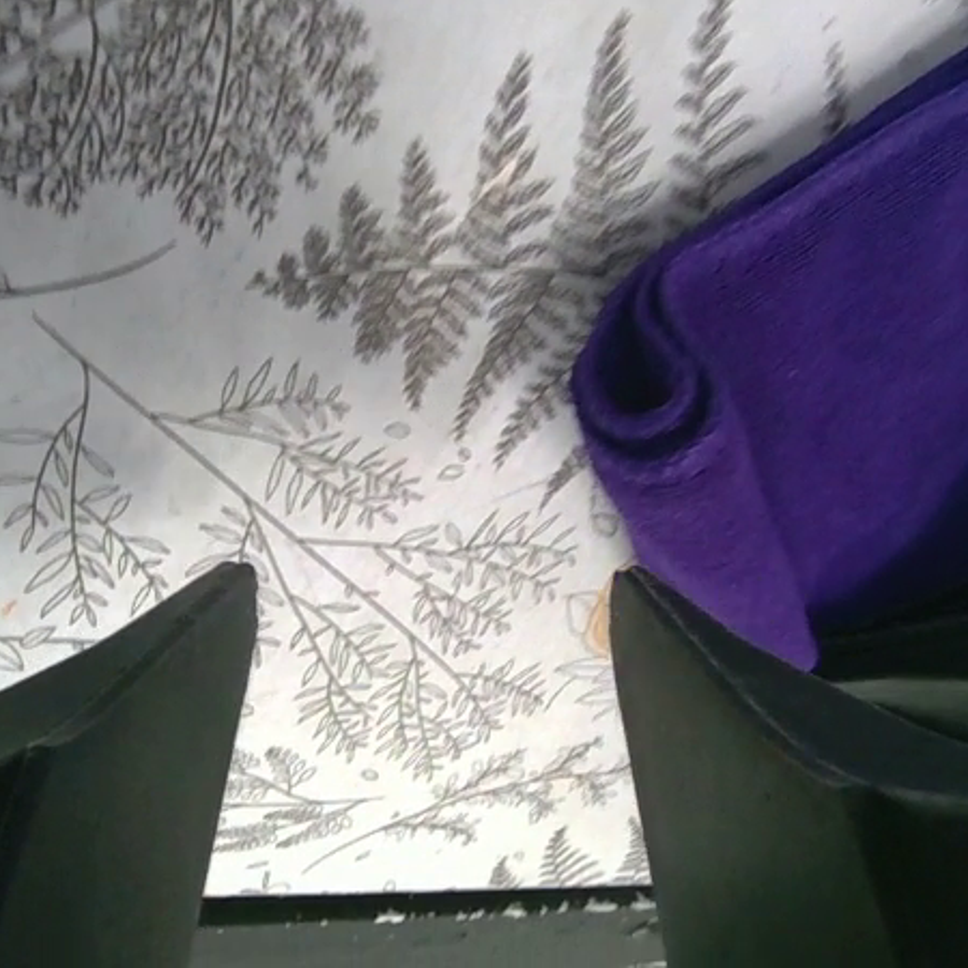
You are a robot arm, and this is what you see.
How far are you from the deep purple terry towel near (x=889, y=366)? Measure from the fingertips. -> roughly 0.118 m
